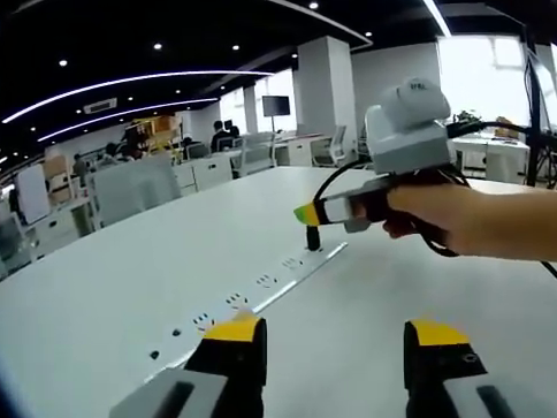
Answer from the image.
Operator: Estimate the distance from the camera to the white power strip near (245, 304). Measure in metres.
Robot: 0.2
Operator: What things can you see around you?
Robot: A white table, a hand holding a device, a white strip, office chairs, desks, windows, ceiling lights
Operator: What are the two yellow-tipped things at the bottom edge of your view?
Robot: Your gripper's fingers
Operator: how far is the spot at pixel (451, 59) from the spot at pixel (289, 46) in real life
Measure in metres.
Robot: 3.2
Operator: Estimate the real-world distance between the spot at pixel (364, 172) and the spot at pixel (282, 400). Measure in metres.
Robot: 0.7
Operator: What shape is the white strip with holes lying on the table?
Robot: Long, thin and straight
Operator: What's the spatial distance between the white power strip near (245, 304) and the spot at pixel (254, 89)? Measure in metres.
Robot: 6.3
